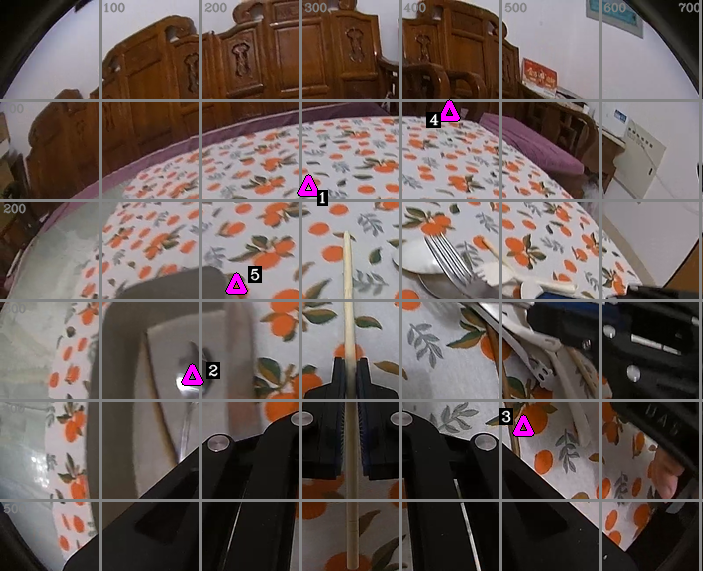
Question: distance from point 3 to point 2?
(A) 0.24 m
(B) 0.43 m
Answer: A

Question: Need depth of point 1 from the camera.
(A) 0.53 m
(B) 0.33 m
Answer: B

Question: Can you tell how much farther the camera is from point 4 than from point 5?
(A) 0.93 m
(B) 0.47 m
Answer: B

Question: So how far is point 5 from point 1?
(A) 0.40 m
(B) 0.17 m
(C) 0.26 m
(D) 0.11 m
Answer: B

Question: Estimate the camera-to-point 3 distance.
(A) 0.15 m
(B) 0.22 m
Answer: A

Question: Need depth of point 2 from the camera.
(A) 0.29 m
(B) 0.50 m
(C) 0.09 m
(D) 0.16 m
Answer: D

